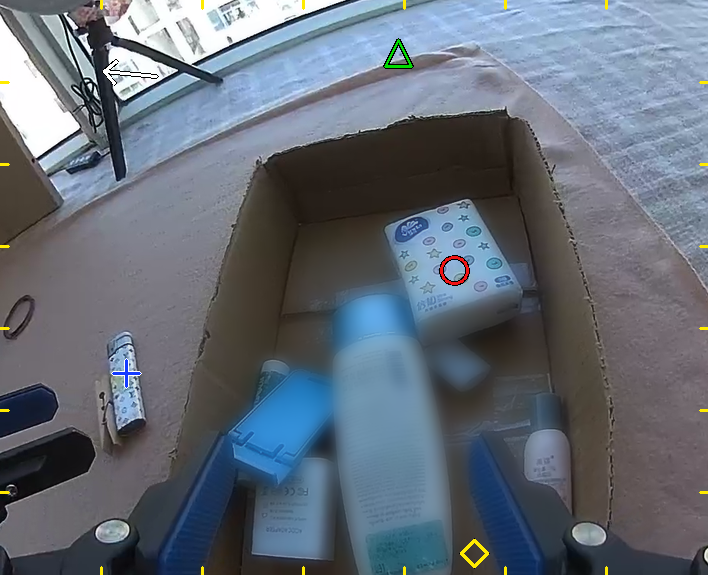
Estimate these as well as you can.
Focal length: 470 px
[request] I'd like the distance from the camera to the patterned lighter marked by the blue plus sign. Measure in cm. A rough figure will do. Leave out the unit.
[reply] 30
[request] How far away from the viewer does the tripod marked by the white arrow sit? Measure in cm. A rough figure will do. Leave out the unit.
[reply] 45
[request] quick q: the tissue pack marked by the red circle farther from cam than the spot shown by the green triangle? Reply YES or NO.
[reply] NO
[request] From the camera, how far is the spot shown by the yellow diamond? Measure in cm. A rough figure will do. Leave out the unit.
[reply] 18
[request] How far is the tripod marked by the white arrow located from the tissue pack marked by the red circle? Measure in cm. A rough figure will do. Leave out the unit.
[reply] 48
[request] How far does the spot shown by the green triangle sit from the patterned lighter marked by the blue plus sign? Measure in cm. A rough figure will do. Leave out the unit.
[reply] 43
